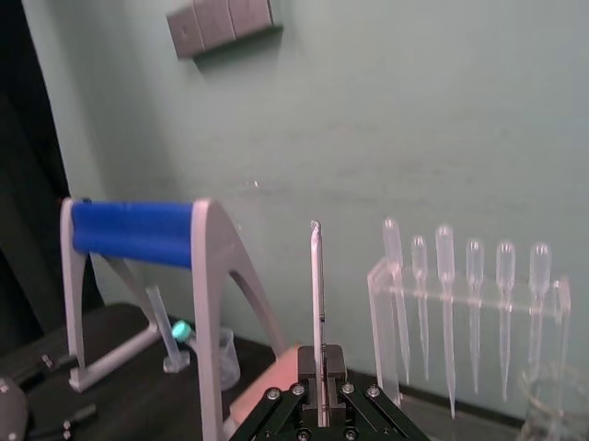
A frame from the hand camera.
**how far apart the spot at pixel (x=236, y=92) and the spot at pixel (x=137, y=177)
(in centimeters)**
roughly 49.8 centimeters

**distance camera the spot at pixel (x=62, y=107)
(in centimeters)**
roughly 118.6 centimeters

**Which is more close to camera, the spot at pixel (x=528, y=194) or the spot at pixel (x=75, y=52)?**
the spot at pixel (x=528, y=194)

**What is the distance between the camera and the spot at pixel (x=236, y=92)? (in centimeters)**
roughly 76.7 centimeters

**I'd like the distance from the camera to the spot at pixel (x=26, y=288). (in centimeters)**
roughly 83.1 centimeters

